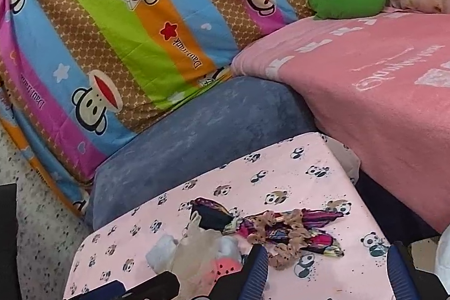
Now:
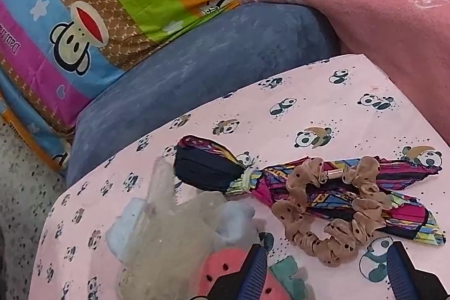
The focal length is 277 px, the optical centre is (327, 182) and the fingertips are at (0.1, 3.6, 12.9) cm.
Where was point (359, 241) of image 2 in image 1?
[291, 255]
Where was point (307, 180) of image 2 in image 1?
[265, 223]
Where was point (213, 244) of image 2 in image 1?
[214, 256]
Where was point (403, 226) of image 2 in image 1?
[317, 246]
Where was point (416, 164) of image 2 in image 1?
[333, 211]
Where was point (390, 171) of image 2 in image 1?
[313, 217]
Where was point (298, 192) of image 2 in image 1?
[260, 229]
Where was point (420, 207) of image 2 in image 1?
[328, 236]
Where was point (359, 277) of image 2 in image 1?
[293, 275]
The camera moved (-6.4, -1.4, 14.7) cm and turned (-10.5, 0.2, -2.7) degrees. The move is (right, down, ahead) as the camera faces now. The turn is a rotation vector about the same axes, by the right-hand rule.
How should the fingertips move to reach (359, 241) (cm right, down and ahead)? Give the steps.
In image 1: (291, 255)
Lens distortion: small
Corrected for the turn = (291, 255) rotated by (10.5, -0.2, 2.7) degrees = (289, 201)
Shift in x = 289 - 359 = -70 px
Pixels from centre = 289 - 327 = -38 px
Depth = (focal length * move right - pixels from centre * move ahead) / shift = (277 * (-6.4) - (-38) * 14.7) / (-70) = (-1772.8 - (-558.6)) / (-70) = -1214.2 / (-70) = 17.3 cm
Right of the camera = (x - centre x) * depth / focal length = (359 - 327) * 17.3 / 277 = 2.0 cm
Down from the camera = (y - centre y) * depth / focal length = (241 - 182) * 17.3 / 277 = 3.7 cm
Offset = (right, down, depth) - fingertips = (2.0, 3.7, 17.3) - (0.1, 3.6, 12.9) = (1.9, 0.1, 4.4) cm
If I closed now, would that point be between the fingertips? no
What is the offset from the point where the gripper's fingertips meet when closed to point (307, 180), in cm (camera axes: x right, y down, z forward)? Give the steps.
In image 1: (265, 223)
Lens distortion: small
Corrected for the turn = (265, 223) rotated by (10.5, -0.2, 2.7) degrees = (264, 169)
Shift in x = 264 - 307 = -43 px
Pixels from centre = 264 - 327 = -63 px
Depth = (focal length * move right - pixels from centre * move ahead) / shift = (277 * (-6.4) - (-63) * 14.7) / (-43) = (-1772.8 - (-926.1)) / (-43) = -846.7 / (-43) = 19.7 cm
Right of the camera = (x - centre x) * depth / focal length = (307 - 327) * 19.7 / 277 = -1.4 cm
Down from the camera = (y - centre y) * depth / focal length = (180 - 182) * 19.7 / 277 = -0.1 cm
Offset = (right, down, depth) - fingertips = (-1.4, -0.1, 19.7) - (0.1, 3.6, 12.9) = (-1.5, -3.7, 6.8) cm
If I closed now, would that point be between the fingertips? no
